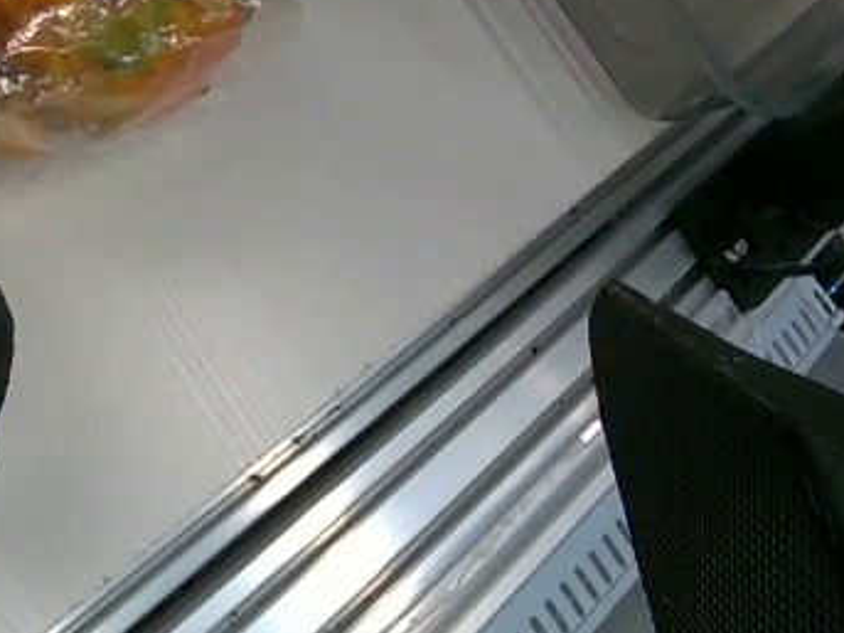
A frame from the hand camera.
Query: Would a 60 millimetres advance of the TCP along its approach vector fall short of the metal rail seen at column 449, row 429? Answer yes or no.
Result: Yes
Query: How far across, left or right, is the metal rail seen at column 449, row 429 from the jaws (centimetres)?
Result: Right: 6.5 centimetres
